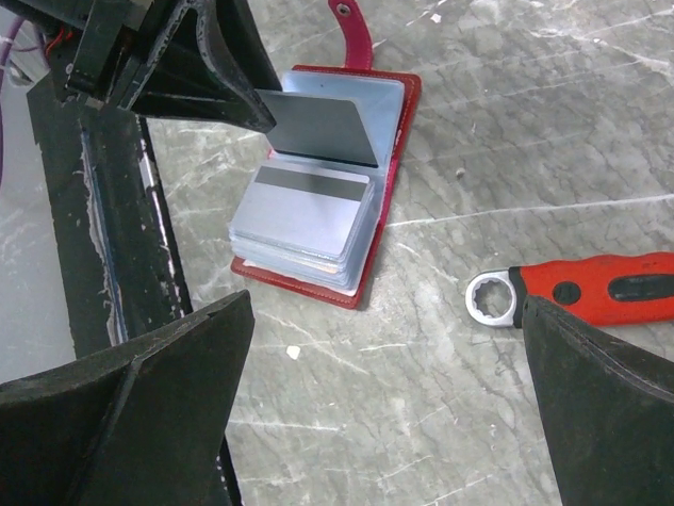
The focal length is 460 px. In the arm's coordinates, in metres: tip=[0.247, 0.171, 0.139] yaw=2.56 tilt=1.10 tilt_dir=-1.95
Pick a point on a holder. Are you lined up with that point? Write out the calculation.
Holder: pixel (389, 173)
Going straight down, the gripper lands at: (471, 320)
Error right in the picture ~ -0.052 m
Error up in the picture ~ 0.094 m
Picture right, in the arm's axes = (cos(yaw), sin(yaw)) = (cos(2.56), sin(2.56)) = (-0.836, 0.549)
Picture up, in the arm's axes = (-sin(yaw), cos(yaw)) = (-0.549, -0.836)
Move = error right * picture right + error up * picture up = -0.052 * (-0.836, 0.549) + 0.094 * (-0.549, -0.836) = (-0.008, -0.107) m
Target = tip + move = (0.247, 0.171) + (-0.008, -0.107) = (0.239, 0.064) m
Length of the move = sqrt((-0.008)**2 + (-0.107)**2) = 0.107 m
Lined up (within 0.02 m)? 0.107 >= 0.02, so no
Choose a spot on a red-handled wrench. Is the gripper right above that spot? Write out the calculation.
Red-handled wrench: pixel (624, 287)
Going straight down, the gripper lands at: (471, 320)
Error right in the picture ~ 0.079 m
Error up in the picture ~ 0.015 m
Picture right, in the arm's axes = (cos(yaw), sin(yaw)) = (cos(2.56), sin(2.56)) = (-0.836, 0.549)
Picture up, in the arm's axes = (-sin(yaw), cos(yaw)) = (-0.549, -0.836)
Move = error right * picture right + error up * picture up = 0.079 * (-0.836, 0.549) + 0.015 * (-0.549, -0.836) = (-0.074, 0.031) m
Target = tip + move = (0.247, 0.171) + (-0.074, 0.031) = (0.173, 0.202) m
Length of the move = sqrt((-0.074)**2 + 0.031**2) = 0.080 m
Lined up (within 0.02 m)? 0.080 >= 0.02, so no
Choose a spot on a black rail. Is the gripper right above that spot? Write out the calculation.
Black rail: pixel (114, 230)
Going straight down, the gripper lands at: (471, 320)
Error right in the picture ~ -0.308 m
Error up in the picture ~ 0.080 m
Picture right, in the arm's axes = (cos(yaw), sin(yaw)) = (cos(2.56), sin(2.56)) = (-0.836, 0.549)
Picture up, in the arm's axes = (-sin(yaw), cos(yaw)) = (-0.549, -0.836)
Move = error right * picture right + error up * picture up = -0.308 * (-0.836, 0.549) + 0.080 * (-0.549, -0.836) = (0.214, -0.236) m
Target = tip + move = (0.247, 0.171) + (0.214, -0.236) = (0.461, -0.065) m
Length of the move = sqrt(0.214**2 + (-0.236)**2) = 0.319 m
Lined up (within 0.02 m)? 0.319 >= 0.02, so no
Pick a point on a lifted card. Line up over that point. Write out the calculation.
Lifted card: pixel (321, 128)
Going straight down, the gripper lands at: (471, 320)
Error right in the picture ~ -0.082 m
Error up in the picture ~ 0.115 m
Picture right, in the arm's axes = (cos(yaw), sin(yaw)) = (cos(2.56), sin(2.56)) = (-0.836, 0.549)
Picture up, in the arm's axes = (-sin(yaw), cos(yaw)) = (-0.549, -0.836)
Move = error right * picture right + error up * picture up = -0.082 * (-0.836, 0.549) + 0.115 * (-0.549, -0.836) = (0.005, -0.141) m
Target = tip + move = (0.247, 0.171) + (0.005, -0.141) = (0.252, 0.030) m
Length of the move = sqrt(0.005**2 + (-0.141)**2) = 0.141 m
Lined up before the move (within 0.02 m)? 0.141 >= 0.02, so no
